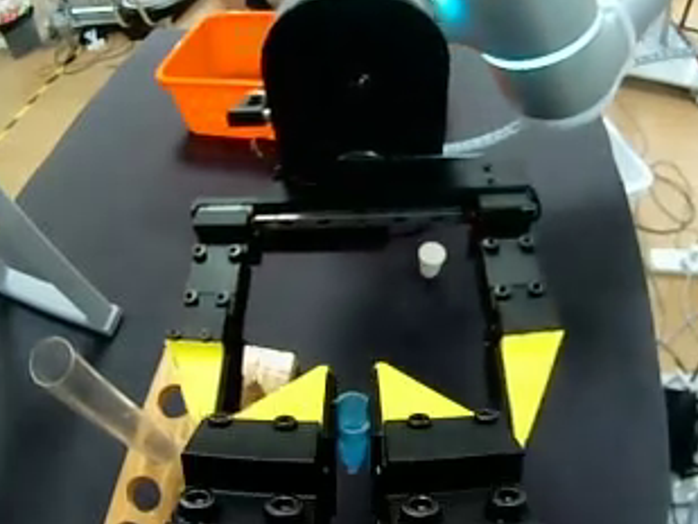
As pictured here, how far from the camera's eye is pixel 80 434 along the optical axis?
331 millimetres

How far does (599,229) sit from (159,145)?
49.2 centimetres

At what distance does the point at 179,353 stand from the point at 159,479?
14.0 centimetres

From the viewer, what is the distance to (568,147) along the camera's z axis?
1.640 ft

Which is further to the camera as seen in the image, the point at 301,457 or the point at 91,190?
the point at 91,190

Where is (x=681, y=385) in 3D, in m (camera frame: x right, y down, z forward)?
(0.821, 0.342, 0.969)

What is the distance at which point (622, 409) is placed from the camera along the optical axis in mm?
330

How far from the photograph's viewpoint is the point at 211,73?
1.834 feet

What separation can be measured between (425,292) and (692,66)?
2305 millimetres

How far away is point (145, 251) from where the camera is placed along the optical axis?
43.5 centimetres

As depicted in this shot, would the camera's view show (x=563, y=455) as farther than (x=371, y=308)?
No

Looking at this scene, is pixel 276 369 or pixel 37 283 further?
pixel 37 283

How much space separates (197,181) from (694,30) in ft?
10.094

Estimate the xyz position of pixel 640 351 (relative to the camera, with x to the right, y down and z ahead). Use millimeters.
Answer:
(250, 86, 357)

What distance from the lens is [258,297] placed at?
1.332 feet

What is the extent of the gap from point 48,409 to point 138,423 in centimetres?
21.6

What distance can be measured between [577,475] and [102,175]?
553 millimetres

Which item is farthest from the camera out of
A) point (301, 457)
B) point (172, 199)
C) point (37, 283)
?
point (172, 199)

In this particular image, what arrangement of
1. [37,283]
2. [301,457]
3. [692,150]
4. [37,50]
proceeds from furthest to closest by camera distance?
[37,50] → [692,150] → [37,283] → [301,457]

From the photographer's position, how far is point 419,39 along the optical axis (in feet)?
0.480

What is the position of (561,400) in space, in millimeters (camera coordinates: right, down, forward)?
(164, 114, 341)

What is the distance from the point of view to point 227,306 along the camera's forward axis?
0.533ft

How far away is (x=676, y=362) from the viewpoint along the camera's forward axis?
108.6cm
